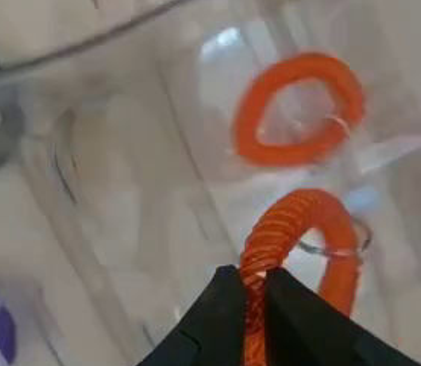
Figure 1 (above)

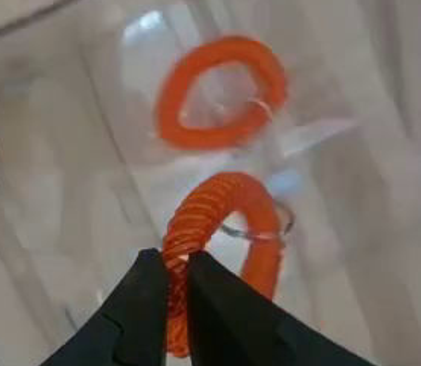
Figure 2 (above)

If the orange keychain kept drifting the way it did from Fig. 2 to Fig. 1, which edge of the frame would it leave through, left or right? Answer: right
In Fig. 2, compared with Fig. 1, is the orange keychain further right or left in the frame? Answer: left
